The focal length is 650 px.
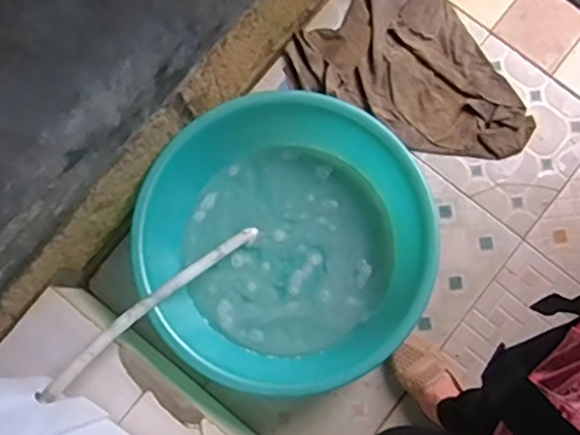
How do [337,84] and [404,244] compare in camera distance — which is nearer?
[404,244]

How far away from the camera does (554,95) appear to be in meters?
1.299

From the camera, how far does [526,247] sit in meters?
1.261

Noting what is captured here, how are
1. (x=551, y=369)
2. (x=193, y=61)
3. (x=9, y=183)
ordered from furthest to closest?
(x=193, y=61)
(x=9, y=183)
(x=551, y=369)

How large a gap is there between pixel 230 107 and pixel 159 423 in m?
0.559

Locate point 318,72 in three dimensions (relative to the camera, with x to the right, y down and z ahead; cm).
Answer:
(5.8, -29.7, 132.0)

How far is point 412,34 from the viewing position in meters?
1.321

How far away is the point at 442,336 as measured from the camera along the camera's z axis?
1.228 meters

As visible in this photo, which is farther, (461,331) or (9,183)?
(461,331)

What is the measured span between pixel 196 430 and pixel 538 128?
0.867 meters

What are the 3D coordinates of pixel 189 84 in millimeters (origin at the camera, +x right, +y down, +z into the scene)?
(-162, -217, 1057)

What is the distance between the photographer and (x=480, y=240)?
1265 millimetres

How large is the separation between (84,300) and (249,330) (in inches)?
11.87

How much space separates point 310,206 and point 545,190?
470 millimetres

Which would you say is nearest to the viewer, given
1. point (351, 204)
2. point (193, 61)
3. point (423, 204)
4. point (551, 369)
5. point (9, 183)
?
point (551, 369)

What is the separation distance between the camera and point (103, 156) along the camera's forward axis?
982 mm

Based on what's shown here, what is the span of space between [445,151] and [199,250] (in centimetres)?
52.4

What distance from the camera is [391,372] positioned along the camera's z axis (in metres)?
1.205

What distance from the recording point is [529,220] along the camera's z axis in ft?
4.153

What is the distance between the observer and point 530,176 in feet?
4.195

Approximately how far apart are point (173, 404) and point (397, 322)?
1.322ft

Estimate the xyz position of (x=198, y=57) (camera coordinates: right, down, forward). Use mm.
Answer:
(-143, -251, 1020)

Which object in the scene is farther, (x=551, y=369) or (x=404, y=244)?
(x=404, y=244)
